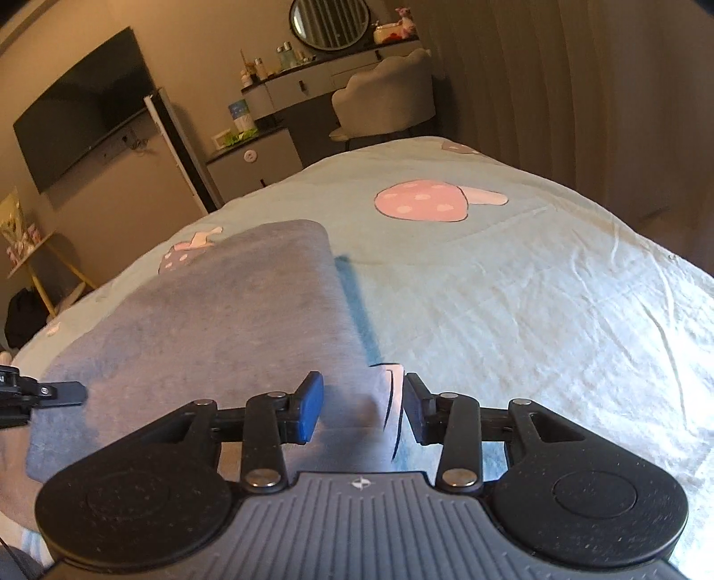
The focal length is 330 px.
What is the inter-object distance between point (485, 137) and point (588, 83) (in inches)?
25.01

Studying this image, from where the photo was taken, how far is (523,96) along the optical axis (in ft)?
2.754

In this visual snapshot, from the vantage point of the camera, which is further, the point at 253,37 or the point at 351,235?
the point at 253,37

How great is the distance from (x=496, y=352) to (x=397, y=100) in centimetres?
119.1

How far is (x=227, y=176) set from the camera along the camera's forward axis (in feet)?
4.245

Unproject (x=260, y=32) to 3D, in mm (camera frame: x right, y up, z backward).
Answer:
(-516, 1356, -1193)

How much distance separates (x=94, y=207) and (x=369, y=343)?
2092 mm

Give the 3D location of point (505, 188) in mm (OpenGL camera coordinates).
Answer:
(157, 127, -330)

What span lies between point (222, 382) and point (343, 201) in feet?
0.950

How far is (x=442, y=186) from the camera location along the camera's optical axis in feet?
1.175

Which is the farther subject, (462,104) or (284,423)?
(462,104)

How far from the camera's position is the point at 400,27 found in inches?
47.01

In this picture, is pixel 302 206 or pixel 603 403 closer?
pixel 603 403

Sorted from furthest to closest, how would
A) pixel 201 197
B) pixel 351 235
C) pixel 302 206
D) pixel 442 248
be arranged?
pixel 201 197, pixel 302 206, pixel 351 235, pixel 442 248

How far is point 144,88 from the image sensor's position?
116.6 cm

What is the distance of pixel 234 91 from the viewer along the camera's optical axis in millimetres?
1336

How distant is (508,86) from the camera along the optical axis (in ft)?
2.870

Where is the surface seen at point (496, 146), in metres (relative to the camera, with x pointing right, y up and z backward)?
(0.527, 0.623, -1.139)

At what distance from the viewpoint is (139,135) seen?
133.7 cm

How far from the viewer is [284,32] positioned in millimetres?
1221

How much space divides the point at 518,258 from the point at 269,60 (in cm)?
168.1

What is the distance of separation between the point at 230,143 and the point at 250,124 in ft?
0.480

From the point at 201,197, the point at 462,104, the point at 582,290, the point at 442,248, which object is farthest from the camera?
the point at 201,197
